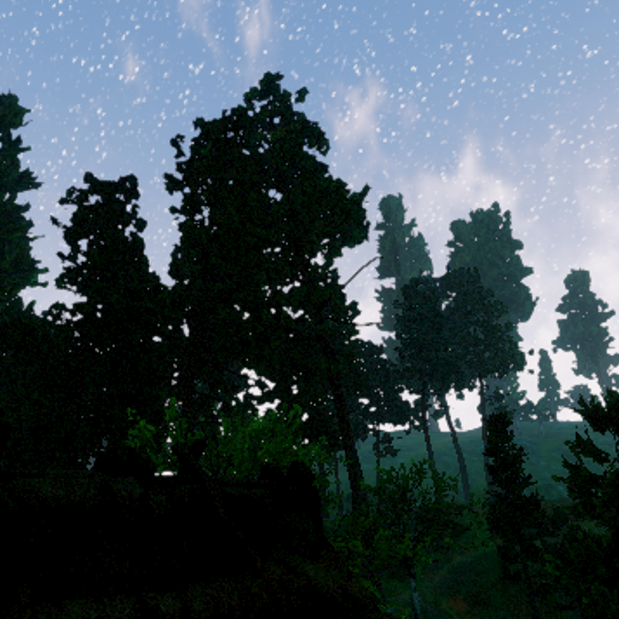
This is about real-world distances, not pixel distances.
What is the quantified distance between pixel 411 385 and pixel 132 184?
47.3 m

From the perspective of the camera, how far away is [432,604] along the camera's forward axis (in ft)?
141

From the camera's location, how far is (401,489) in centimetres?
3158

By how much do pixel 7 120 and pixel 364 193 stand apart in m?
57.7

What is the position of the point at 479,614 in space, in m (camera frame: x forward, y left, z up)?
(42.03, -13.09, -23.66)

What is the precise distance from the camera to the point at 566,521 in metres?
39.8

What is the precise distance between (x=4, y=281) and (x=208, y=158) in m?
37.3

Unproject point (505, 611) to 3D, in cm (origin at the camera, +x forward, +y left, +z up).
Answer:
(4221, -1513, -2343)

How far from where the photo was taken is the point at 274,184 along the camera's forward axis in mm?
61371

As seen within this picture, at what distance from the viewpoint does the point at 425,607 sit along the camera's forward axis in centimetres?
4207

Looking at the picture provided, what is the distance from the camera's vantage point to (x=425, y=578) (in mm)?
52485

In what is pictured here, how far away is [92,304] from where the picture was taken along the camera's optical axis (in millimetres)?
39148

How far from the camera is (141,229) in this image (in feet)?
160

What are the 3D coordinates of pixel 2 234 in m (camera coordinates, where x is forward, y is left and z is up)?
(70.31, 39.57, 9.51)

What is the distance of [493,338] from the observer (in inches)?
3187
